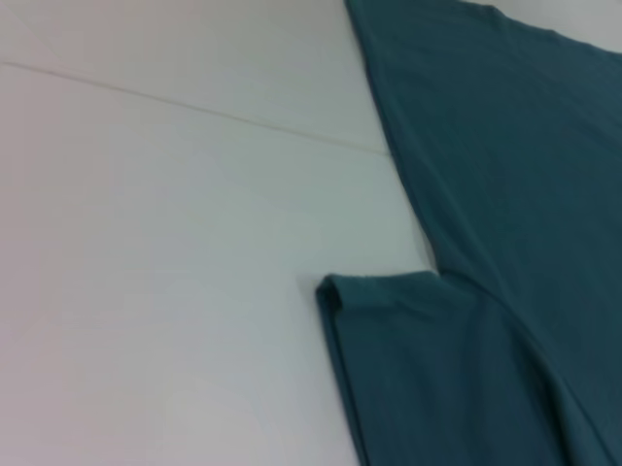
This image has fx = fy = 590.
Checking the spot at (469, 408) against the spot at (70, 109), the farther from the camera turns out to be the spot at (70, 109).
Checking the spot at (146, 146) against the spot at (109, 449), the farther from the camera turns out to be the spot at (146, 146).
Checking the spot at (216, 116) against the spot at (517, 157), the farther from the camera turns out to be the spot at (517, 157).
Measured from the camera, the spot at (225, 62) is 39.2 cm away.
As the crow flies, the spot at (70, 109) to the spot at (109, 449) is 18.5 cm.
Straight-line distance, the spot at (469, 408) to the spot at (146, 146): 19.8 cm.
